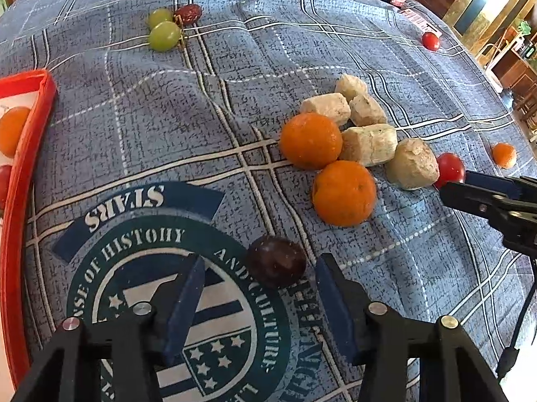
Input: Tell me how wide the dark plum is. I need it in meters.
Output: 0.029 m
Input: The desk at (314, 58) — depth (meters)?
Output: 0.205 m
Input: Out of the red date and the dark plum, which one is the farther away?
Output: The red date
